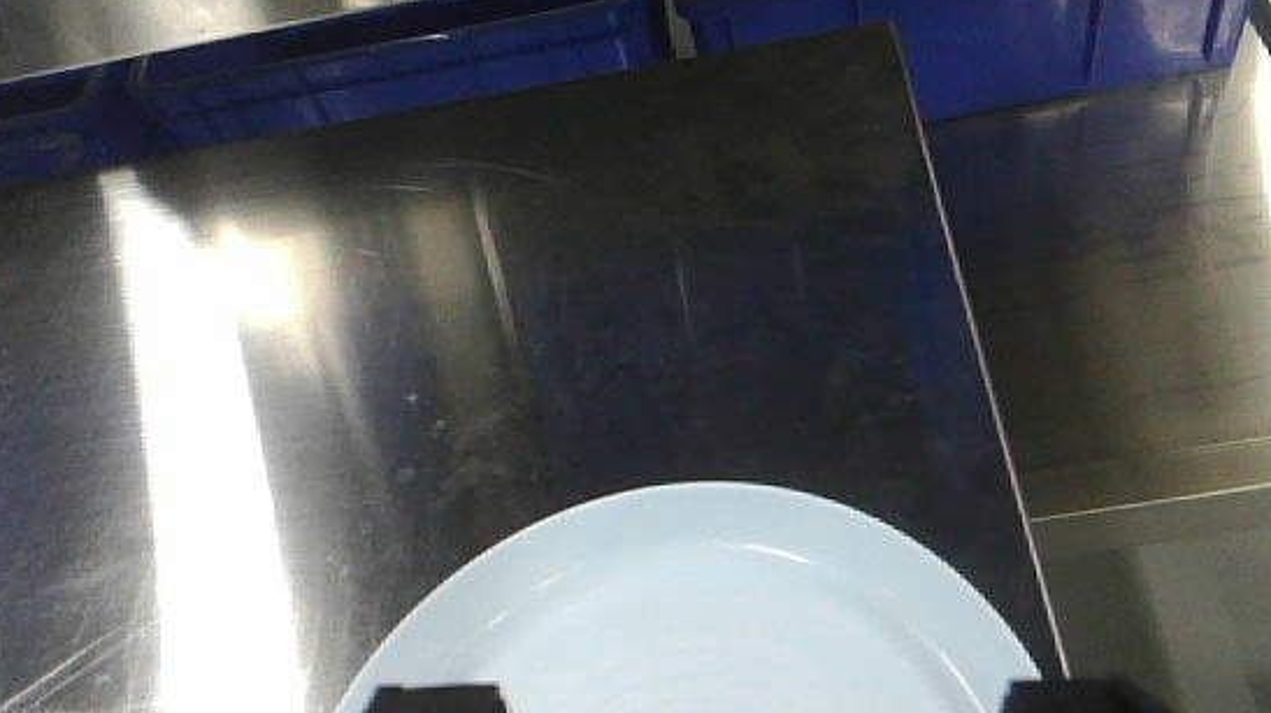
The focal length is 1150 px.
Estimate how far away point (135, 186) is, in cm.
46.4
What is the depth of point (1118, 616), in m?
1.160
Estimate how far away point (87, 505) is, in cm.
37.2
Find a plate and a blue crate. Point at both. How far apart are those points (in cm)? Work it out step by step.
Plate: at (751, 686), depth ≈ 29.3 cm
Blue crate: at (1004, 15), depth ≈ 96.5 cm
Gap in the image plane ≈ 47.6 cm
Depth gap = 96.5 - 29.3 = 67.2 cm
Total distance = √(gap in the image plane² + depth gap²) = √(47.6² + 67.2²) = 82.4 cm
